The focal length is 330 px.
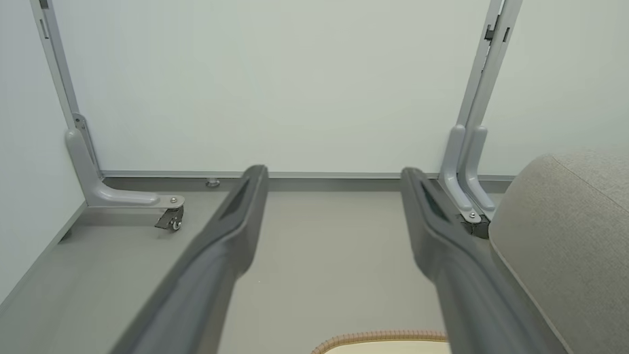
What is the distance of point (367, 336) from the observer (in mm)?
454

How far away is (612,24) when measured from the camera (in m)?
0.775

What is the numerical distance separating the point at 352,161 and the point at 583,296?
0.587 meters

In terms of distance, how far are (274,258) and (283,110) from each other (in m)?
0.358

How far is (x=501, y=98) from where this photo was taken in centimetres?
86.4

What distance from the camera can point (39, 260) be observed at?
624mm

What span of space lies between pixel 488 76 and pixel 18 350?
1.137 m

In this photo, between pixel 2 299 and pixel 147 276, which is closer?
pixel 2 299

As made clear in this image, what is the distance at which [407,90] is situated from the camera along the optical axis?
834 millimetres

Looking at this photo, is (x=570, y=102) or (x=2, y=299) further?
(x=570, y=102)

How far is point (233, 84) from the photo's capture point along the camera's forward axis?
2.575 ft

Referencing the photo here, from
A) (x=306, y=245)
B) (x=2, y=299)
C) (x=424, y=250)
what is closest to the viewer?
(x=424, y=250)

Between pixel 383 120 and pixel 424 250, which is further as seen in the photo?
pixel 383 120

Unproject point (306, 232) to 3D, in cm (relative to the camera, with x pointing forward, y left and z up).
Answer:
(84.7, 2.0, -13.9)

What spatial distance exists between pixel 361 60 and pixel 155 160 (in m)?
0.581

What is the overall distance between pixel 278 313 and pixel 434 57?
0.678 m

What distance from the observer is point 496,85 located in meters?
0.843

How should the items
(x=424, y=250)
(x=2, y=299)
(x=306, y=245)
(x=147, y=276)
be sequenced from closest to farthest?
(x=424, y=250)
(x=2, y=299)
(x=147, y=276)
(x=306, y=245)

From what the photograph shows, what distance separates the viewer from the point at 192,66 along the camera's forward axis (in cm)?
75.4

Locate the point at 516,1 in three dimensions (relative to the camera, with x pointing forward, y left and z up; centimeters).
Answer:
(73.4, -47.3, 41.0)

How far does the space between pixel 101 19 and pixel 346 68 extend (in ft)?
1.771

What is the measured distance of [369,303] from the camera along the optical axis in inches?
27.02

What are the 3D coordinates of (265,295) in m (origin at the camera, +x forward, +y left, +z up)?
(0.689, 0.098, -0.240)
